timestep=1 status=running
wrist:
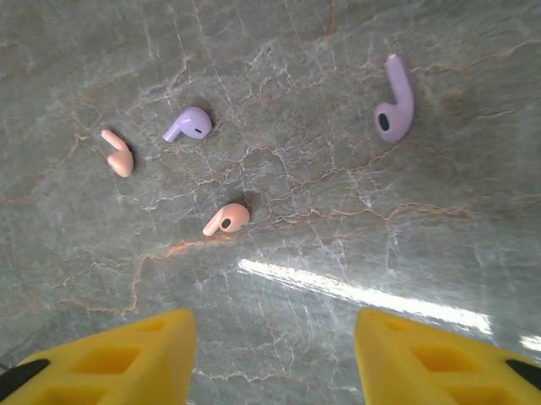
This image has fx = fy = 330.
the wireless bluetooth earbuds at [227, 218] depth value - 6.4 inches.
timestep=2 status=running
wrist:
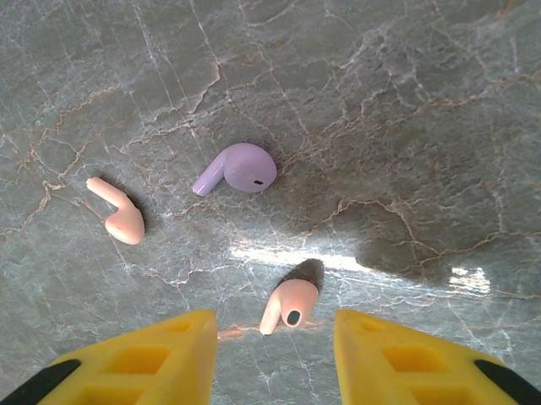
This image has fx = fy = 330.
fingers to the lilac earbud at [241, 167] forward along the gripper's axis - 1.0 inches.
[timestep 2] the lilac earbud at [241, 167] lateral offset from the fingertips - 0.4 inches left.
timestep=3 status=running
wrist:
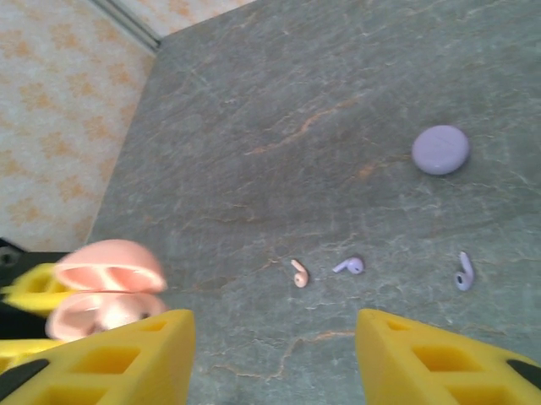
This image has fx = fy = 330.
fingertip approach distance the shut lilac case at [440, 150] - 9.1 inches.
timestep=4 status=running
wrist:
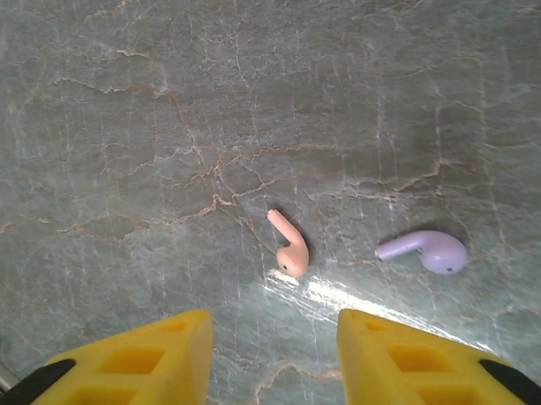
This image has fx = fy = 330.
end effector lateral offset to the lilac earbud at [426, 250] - 2.2 inches right.
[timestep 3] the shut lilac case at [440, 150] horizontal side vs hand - Right.
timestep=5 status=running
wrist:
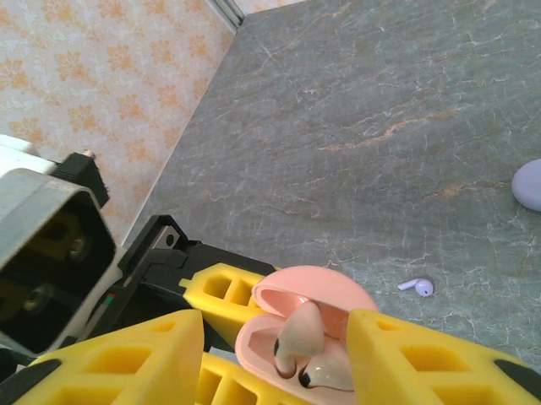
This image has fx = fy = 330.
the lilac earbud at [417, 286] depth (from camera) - 12.5 inches.
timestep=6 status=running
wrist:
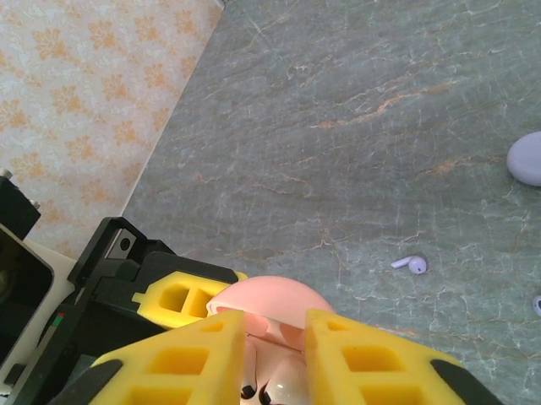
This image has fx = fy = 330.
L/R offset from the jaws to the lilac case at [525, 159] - 8.6 inches right.
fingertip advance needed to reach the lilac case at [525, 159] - 7.9 inches.
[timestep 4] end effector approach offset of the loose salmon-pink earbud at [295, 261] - 2.0 inches.
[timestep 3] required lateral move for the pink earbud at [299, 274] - Right.
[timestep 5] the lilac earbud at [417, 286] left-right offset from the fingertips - 5.4 inches right.
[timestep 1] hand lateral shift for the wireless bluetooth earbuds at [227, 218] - 0.9 inches left.
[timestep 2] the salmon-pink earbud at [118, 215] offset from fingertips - 2.4 inches left, 0.4 inches up, 1.8 inches forward.
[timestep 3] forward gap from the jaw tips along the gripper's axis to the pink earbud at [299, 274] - 8.7 inches.
